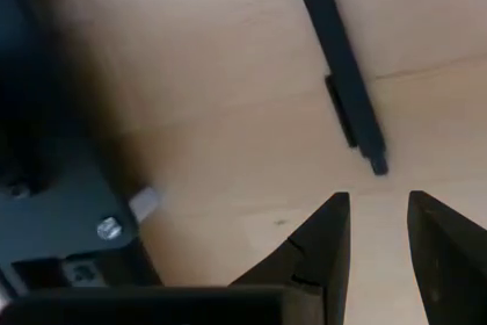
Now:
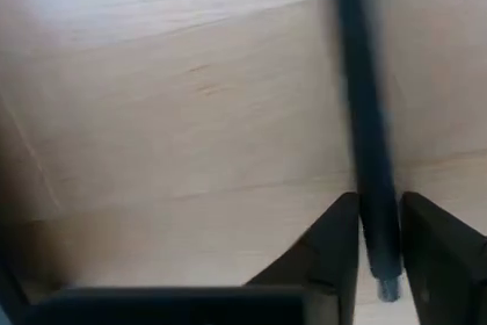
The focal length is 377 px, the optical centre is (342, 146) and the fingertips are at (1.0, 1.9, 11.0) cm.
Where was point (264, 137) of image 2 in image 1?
[289, 58]
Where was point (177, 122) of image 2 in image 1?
[225, 50]
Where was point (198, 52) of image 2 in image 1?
out of view
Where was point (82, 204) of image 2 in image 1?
[156, 120]
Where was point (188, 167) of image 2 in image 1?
[233, 86]
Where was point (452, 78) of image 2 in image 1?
[423, 7]
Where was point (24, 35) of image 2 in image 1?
out of view
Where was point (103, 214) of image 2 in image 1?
[171, 128]
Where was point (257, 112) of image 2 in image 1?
[283, 38]
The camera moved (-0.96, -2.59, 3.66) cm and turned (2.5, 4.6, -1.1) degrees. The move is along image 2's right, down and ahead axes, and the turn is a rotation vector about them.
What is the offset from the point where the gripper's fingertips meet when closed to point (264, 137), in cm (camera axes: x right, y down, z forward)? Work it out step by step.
Same point in image 1: (289, 58)
Lens distortion: small
With the camera's turn undone = (289, 58) rotated by (-2.5, -4.6, 1.1) degrees = (260, 73)
Parallax in y = 73 - 137 = -64 px
Pixels from centre = 73 - 146 = -73 px
Depth = (focal length × move down - pixels from centre × move ahead) / parallax = (377 × (-2.59) - (-73) × 3.66) / (-64) = (-976.43 - (-267.18)) / (-64) = -709.25 / (-64) = 11.1 cm
Right of the camera = (x - centre x) × depth / focal length = (264 - 342) × 11.1 / 377 = -2.3 cm
Down from the camera = (y - centre y) × depth / focal length = (137 - 146) × 11.1 / 377 = -0.3 cm
From the fingertips = (right, down, depth) - fingertips = (-2.3, -0.3, 11.1) - (1.0, 1.9, 11.0) = (-3.3, -2.2, 0.1) cm
Is that point where the fingertips would close? no
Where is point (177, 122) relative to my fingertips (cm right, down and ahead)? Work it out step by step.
Same point in image 1: (225, 50)
Lens distortion: small
With the camera's turn undone = (225, 50) rotated by (-2.5, -4.6, 1.1) degrees = (194, 62)
Parallax in y = 62 - 122 = -60 px
Pixels from centre = 62 - 146 = -84 px
Depth = (focal length × move down - pixels from centre × move ahead) / parallax = (377 × (-2.59) - (-84) × 3.66) / (-60) = (-976.43 - (-307.44)) / (-60) = -668.99 / (-60) = 11.1 cm
Right of the camera = (x - centre x) × depth / focal length = (177 - 342) × 11.1 / 377 = -4.9 cm
Down from the camera = (y - centre y) × depth / focal length = (122 - 146) × 11.1 / 377 = -0.7 cm
From the fingertips = (right, down, depth) - fingertips = (-4.9, -0.7, 11.1) - (1.0, 1.9, 11.0) = (-5.9, -2.6, 0.1) cm
Is that point where the fingertips would close? no
